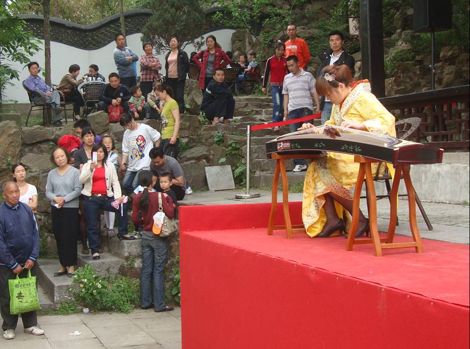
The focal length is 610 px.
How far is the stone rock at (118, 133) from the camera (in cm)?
1068.8
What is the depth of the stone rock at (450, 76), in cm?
758.6
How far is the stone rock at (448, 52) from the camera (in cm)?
796.1
